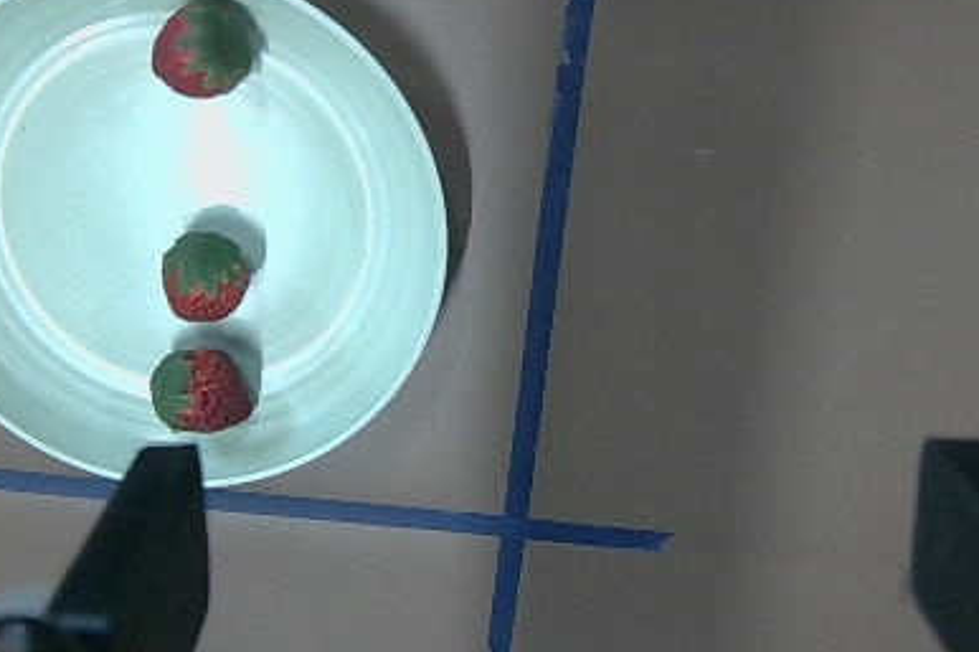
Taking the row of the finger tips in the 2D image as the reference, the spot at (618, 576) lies below it.
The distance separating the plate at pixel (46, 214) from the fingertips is 32.6 cm.
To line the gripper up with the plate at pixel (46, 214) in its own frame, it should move 17.4 cm left and 3.0 cm down.
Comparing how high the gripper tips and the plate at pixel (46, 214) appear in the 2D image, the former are lower.
